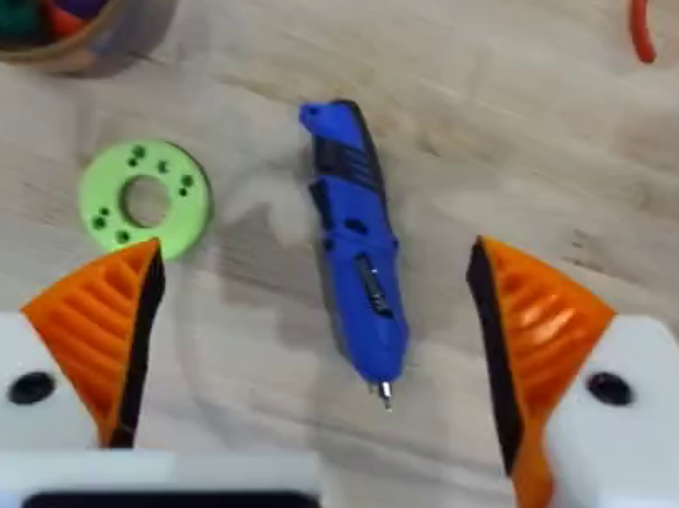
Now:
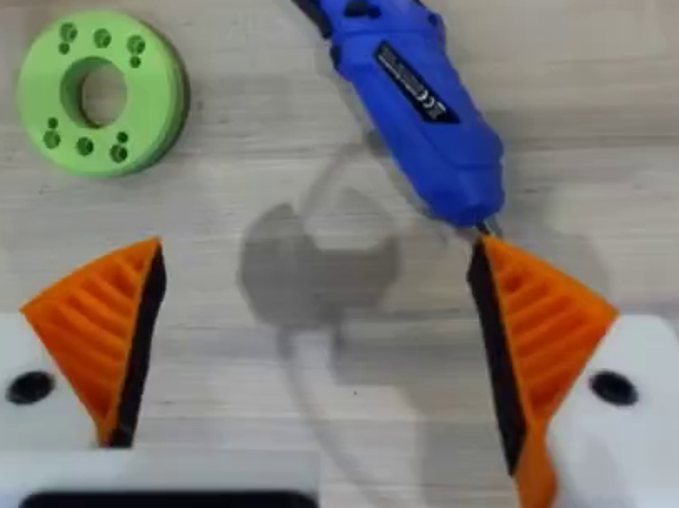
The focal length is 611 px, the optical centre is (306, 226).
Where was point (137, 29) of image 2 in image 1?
[192, 171]
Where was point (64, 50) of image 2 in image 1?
[131, 164]
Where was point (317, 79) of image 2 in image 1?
[304, 245]
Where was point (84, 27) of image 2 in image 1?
[152, 154]
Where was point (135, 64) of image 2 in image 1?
[182, 194]
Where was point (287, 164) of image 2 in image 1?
[263, 294]
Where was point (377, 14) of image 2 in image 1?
[364, 232]
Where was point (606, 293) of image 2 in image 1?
[438, 447]
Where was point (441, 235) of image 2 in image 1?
[349, 377]
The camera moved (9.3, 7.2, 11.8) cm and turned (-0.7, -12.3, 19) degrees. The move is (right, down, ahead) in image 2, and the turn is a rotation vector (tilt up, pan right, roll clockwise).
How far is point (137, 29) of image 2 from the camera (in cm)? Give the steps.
Same point in image 1: (192, 171)
Lens distortion: small
With the camera's turn undone = (192, 171) rotated by (0.7, 12.3, -19) degrees = (309, 183)
Parallax in x = 309 − 137 = 172 px
Pixels from centre = 309 − 306 = 3 px
Depth = (focal length × move right − pixels from centre × move ahead) ÷ parallax = (611 × 9.3 − 3 × 11.8) ÷ 172 = (5682.3 − 35.4) ÷ 172 = 5646.9 ÷ 172 = 32.8 cm
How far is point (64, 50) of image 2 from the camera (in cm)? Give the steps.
Same point in image 1: (131, 164)
Lens distortion: small
With the camera's turn undone = (131, 164) rotated by (0.7, 12.3, -19) degrees = (253, 196)
Parallax in x = 253 − 64 = 189 px
Pixels from centre = 253 − 306 = -53 px
Depth = (focal length × move right − pixels from centre × move ahead) ÷ parallax = (611 × 9.3 − (-53) × 11.8) ÷ 189 = (5682.3 − (-625.4)) ÷ 189 = 6307.7 ÷ 189 = 33.4 cm
